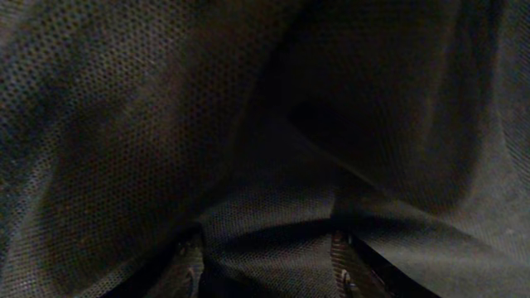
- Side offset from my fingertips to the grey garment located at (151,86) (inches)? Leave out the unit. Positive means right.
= -1.3
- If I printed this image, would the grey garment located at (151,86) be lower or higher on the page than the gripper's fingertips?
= higher
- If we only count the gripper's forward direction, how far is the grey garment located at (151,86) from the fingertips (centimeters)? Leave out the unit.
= 0.6
